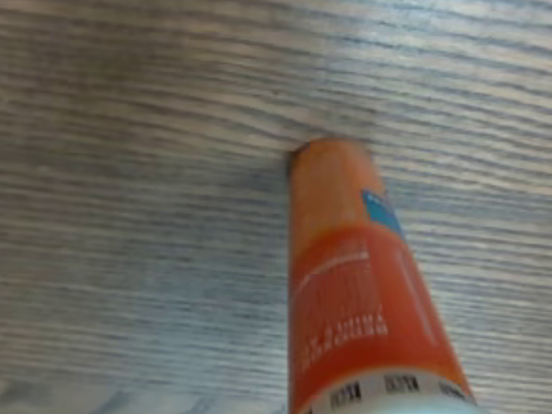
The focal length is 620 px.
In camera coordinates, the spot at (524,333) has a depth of 21.2 cm.
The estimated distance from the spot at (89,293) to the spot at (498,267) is 13.9 cm.
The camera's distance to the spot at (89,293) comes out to 21.0 cm.
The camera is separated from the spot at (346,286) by 10.2 cm.
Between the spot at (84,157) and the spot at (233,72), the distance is 5.3 cm.
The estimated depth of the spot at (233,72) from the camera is 18.4 cm.
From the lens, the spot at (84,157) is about 19.4 cm away.
